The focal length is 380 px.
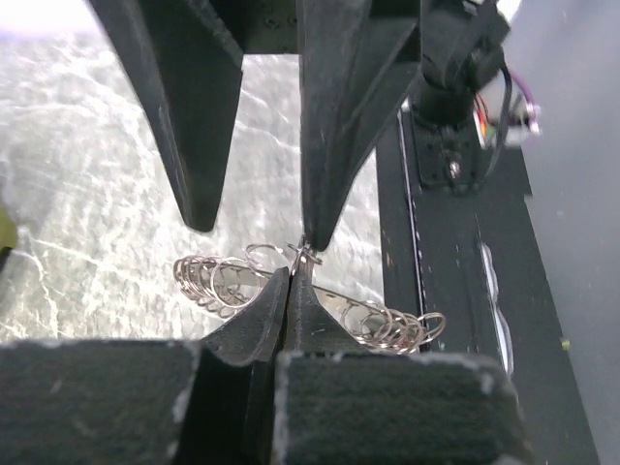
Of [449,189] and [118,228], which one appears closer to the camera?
[449,189]

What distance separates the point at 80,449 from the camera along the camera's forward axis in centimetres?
2.9

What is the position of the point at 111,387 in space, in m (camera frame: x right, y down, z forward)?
(-0.017, 0.013, 0.032)

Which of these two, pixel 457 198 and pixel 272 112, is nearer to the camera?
pixel 457 198

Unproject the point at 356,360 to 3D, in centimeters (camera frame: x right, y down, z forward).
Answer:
(0.4, 1.1, 3.4)

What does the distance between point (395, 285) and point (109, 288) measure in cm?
30.5

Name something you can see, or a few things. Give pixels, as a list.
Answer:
- keyring (392,326)

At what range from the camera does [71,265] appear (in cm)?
42.9

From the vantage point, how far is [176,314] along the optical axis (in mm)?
388

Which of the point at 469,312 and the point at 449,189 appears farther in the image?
the point at 449,189

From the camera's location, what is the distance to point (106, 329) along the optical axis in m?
0.39

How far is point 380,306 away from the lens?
353 mm

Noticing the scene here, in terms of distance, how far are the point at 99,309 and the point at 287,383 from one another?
434 mm

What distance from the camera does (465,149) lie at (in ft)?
1.38

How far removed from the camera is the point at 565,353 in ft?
1.06

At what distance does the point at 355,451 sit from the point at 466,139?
44.9 cm

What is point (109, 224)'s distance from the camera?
0.45 m

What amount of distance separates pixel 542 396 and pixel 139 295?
39.2 cm
